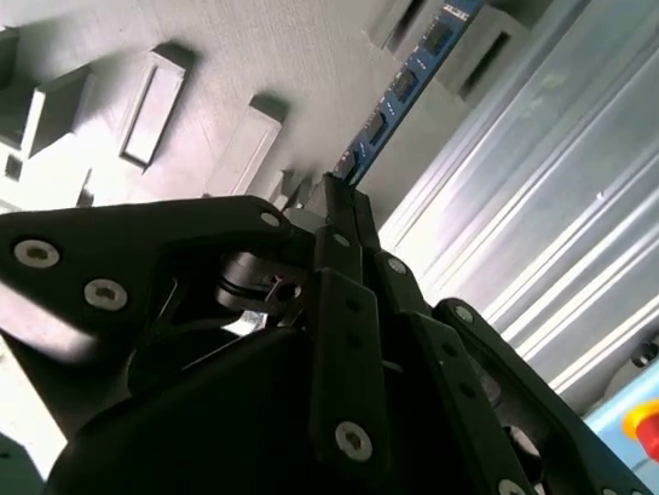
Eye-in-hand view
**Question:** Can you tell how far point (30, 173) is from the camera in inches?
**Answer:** 9.8 inches

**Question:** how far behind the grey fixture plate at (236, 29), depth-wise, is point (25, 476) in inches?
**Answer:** 57.1 inches

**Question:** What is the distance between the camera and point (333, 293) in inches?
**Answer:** 3.8 inches

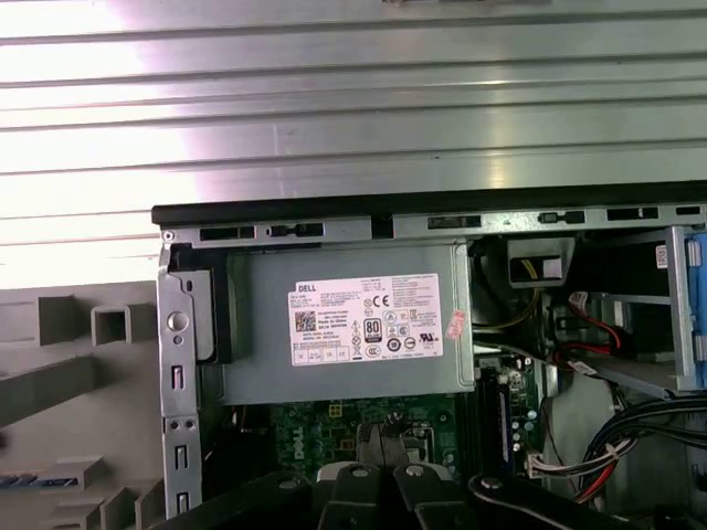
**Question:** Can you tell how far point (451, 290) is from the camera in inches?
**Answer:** 8.9 inches

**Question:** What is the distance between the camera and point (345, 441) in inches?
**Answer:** 14.0 inches

